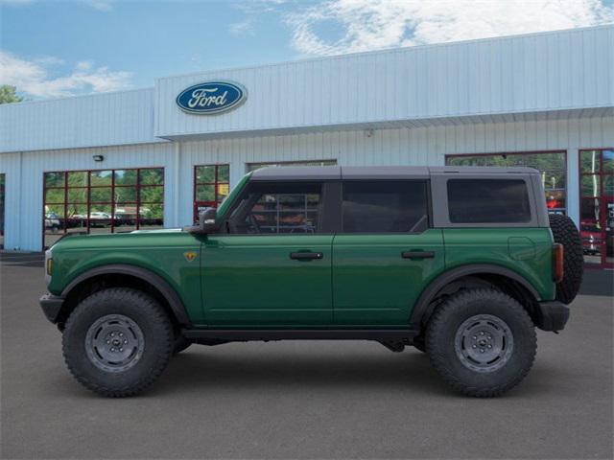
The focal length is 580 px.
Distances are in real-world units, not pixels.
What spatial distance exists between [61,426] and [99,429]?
11.6 inches

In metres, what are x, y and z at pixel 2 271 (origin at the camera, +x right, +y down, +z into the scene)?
(-8.42, 1.15, 16.00)

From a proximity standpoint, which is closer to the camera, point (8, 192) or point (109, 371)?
point (109, 371)

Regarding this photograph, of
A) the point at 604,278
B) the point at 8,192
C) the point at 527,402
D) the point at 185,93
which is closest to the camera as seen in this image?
the point at 527,402

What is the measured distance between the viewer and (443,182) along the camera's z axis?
16.7 feet

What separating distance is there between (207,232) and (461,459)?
8.71ft

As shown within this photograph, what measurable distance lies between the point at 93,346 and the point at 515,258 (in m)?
3.65

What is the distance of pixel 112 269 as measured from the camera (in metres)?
4.91

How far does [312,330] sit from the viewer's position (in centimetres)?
494

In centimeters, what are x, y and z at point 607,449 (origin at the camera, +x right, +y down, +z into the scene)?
(192, 141, 370)

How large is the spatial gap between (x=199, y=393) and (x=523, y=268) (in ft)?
9.72

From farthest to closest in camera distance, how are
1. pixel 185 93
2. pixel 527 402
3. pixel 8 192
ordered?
1. pixel 8 192
2. pixel 185 93
3. pixel 527 402

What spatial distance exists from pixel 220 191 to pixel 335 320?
16.9m

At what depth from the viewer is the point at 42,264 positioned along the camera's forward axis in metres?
19.0

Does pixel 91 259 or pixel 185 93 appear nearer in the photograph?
pixel 91 259

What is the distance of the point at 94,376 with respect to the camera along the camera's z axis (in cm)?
482

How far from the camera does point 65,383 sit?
17.3 feet

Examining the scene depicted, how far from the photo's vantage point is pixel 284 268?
16.0 ft

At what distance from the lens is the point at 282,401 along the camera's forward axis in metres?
4.74

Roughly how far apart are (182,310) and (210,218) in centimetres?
82

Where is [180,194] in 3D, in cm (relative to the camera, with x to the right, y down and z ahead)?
(-474, -135, 2175)

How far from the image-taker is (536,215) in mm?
5008

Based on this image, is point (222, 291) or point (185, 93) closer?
point (222, 291)
